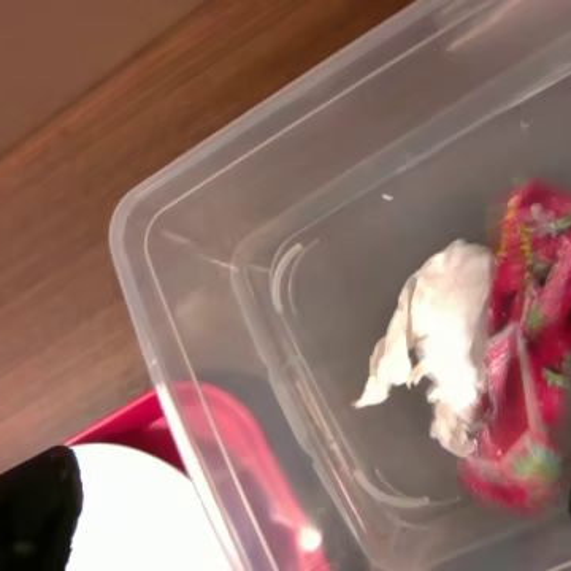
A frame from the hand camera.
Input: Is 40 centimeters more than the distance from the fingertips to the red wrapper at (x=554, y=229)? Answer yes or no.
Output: yes
